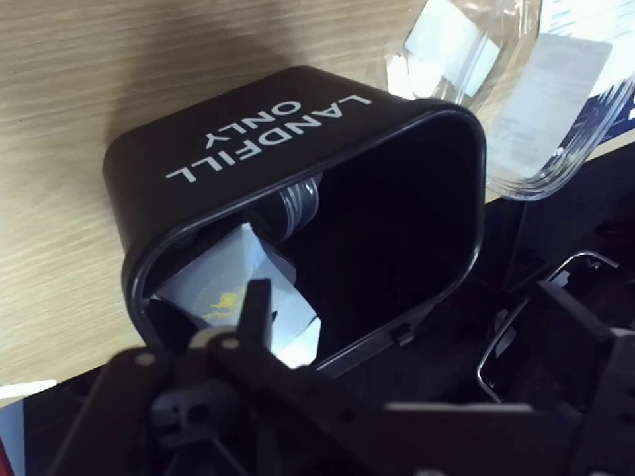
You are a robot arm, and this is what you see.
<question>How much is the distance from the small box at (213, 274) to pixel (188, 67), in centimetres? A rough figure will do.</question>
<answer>Roughly 15 cm.</answer>
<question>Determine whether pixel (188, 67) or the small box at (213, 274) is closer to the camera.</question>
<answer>The small box at (213, 274).</answer>
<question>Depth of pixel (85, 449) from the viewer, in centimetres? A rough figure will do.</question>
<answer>Roughly 8 cm.</answer>
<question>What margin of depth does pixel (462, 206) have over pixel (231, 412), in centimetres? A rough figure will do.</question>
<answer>Roughly 16 cm.</answer>
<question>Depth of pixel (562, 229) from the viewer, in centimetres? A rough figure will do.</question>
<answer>Roughly 207 cm.</answer>
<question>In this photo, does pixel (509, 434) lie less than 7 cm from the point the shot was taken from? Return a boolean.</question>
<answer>False</answer>
